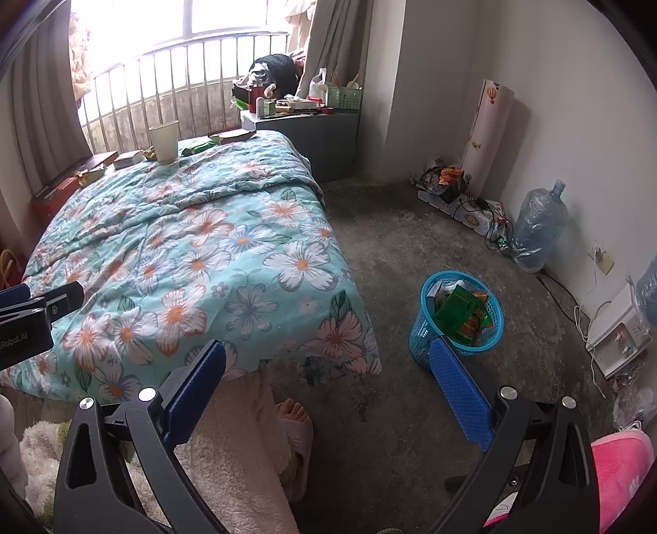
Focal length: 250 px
Prompt: From the camera, how far is the floor seen at (410,247)?
a: 41.8 inches b: 10.0 inches c: 20.4 inches
Response: a

Prompt: Find the distance between pixel (427,151) and the camera.
a: 38.0 inches b: 26.2 inches c: 18.1 inches d: 54.9 inches
Response: d

Prompt: depth of the blue basket seen at (455,318)
a: 34.2 inches b: 23.3 inches
Response: b

Prompt: Camera distance of pixel (472,254)?
a: 23.5 inches b: 41.8 inches
Response: b

Prompt: Of the two, pixel (119,183) and pixel (359,216), which is closest to the camera?
a: pixel (359,216) b: pixel (119,183)
Response: b

Prompt: Please tell me the depth of pixel (249,308) as seen from the camera.
a: 4.0 inches b: 8.7 inches
Response: b

Prompt: Calculate the distance from the blue basket seen at (455,318) to pixel (359,216).
a: 28.8 inches b: 49.0 inches
Response: a

